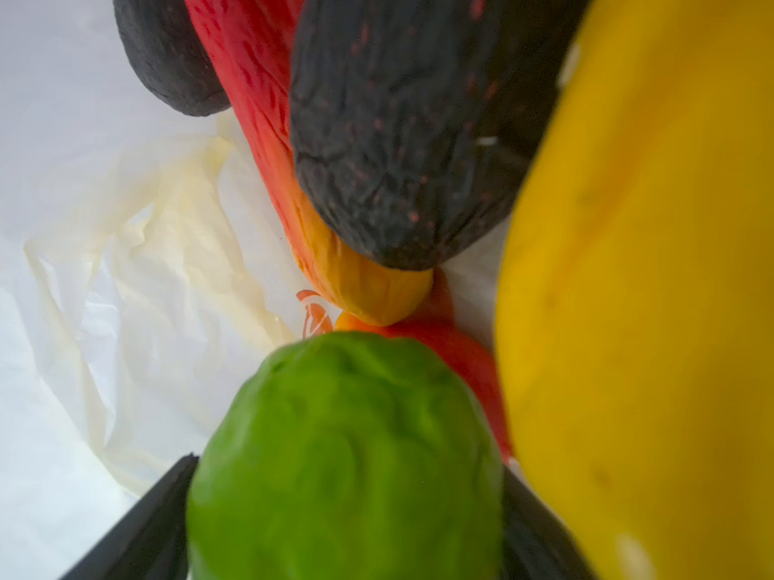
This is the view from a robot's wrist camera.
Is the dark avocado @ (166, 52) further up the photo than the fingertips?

yes

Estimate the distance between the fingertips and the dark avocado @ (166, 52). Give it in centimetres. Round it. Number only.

14

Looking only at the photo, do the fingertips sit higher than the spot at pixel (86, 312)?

no

